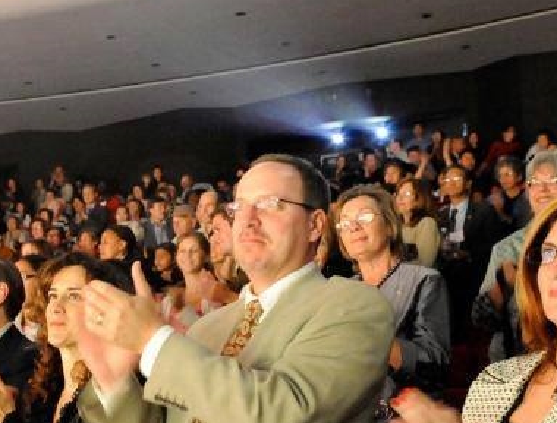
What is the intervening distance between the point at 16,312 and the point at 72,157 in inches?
490

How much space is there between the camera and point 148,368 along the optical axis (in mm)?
1469

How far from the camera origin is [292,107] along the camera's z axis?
1335 cm

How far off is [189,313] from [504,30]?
8301mm

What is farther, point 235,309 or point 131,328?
point 235,309

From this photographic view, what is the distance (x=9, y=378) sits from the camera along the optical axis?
2.43 metres

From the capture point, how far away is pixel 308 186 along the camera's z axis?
1761 mm

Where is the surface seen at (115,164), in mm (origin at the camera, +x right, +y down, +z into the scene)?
(-2404, -685, 14582)

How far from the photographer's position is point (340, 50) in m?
11.7

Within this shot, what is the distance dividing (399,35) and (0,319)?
29.8ft

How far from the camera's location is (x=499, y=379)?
4.85 feet

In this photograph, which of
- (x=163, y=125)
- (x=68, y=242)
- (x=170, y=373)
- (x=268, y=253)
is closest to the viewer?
(x=170, y=373)

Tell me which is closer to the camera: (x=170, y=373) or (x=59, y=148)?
(x=170, y=373)

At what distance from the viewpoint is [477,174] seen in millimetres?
7581

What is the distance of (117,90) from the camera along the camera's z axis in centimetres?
1325

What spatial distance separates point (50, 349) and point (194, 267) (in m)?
1.58

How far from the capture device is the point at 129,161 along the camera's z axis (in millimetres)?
14463

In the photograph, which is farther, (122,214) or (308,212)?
(122,214)

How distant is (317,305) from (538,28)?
379 inches

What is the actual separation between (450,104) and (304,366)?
437 inches

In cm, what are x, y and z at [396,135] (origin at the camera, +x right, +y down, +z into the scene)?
(154, -99, 1256)

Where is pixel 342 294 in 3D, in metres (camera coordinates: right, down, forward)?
(0.11, 0.14, 1.61)

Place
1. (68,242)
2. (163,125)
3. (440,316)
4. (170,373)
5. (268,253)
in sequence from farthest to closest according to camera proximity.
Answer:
(163,125)
(68,242)
(440,316)
(268,253)
(170,373)
